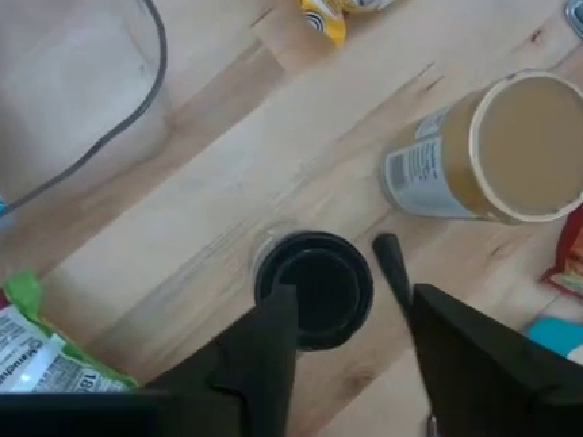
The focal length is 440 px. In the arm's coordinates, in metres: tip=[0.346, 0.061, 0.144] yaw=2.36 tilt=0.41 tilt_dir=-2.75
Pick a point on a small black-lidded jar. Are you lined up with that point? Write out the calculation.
Small black-lidded jar: at (315, 272)
Spot straight below the gripper: (325, 285)
Error right in the picture ≈ -0.004 m
Error up in the picture ≈ 0.004 m
Picture right, in the arm's axes = (cos(yaw), sin(yaw)) = (cos(2.36), sin(2.36)) = (-0.710, 0.704)
Picture up, in the arm's axes = (-sin(yaw), cos(yaw)) = (-0.704, -0.710)
Move = error right × picture right + error up × picture up = -0.004 × (-0.710, 0.704) + 0.004 × (-0.704, -0.710) = (0.000, -0.006) m
New position = tip + move = (0.346, 0.061) + (0.000, -0.006) = (0.346, 0.055) m
Length of the move = √(0.000² + (-0.006)²) = 0.006 m
Lined up (within 0.02 m)? 0.006 < 0.02, so yes
